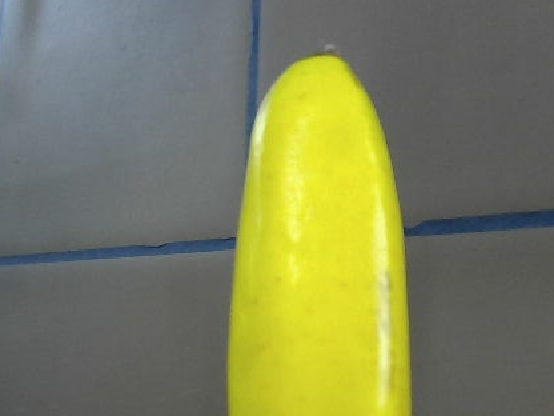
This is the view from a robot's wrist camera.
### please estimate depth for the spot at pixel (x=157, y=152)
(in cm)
Looks like 54.9 cm.

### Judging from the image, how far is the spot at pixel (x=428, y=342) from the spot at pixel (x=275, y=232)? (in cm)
Somewhere around 26.9 cm.

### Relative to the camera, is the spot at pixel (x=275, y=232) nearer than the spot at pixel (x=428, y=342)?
Yes.

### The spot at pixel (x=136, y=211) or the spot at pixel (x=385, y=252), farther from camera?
The spot at pixel (x=136, y=211) is further away.

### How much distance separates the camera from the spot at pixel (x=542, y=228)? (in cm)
Roughly 35.4 cm from the viewpoint.

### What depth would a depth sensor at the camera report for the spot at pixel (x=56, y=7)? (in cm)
Depth: 69.6 cm.

